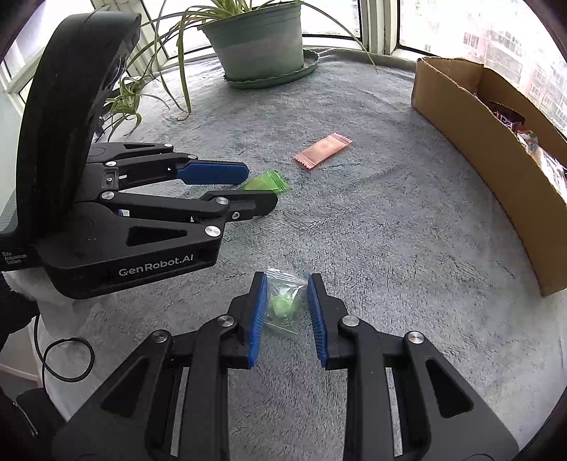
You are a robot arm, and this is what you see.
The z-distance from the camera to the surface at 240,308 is 0.089 m.
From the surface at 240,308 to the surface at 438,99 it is 0.234 m.
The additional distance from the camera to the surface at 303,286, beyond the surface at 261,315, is 0.032 m.
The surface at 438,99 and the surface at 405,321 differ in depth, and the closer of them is the surface at 405,321.
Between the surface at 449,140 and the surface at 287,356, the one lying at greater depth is the surface at 449,140.
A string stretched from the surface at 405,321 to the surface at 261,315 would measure 0.083 m.
